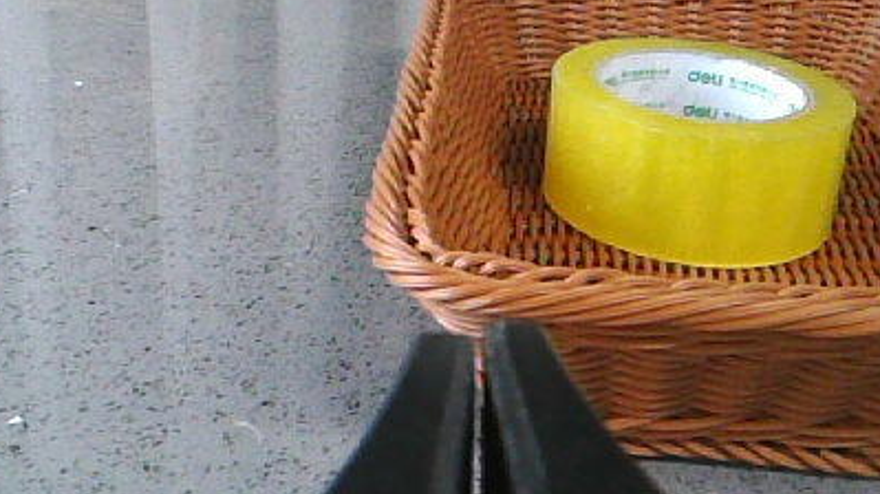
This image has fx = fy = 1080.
If a hook dragged the tape horizontally until it reached the nearer side edge of the picture, would it move right or left? Right
Suppose a robot must pull the tape, not push it, so it lines up with the image centre. Which side of the tape should the gripper hold, right or left? Left
